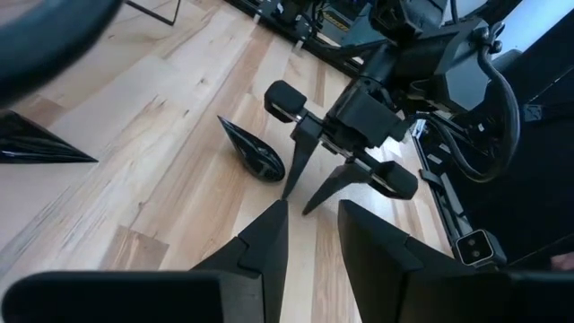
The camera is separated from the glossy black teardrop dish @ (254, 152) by 319 mm.
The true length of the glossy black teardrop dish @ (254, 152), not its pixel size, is 102 mm.
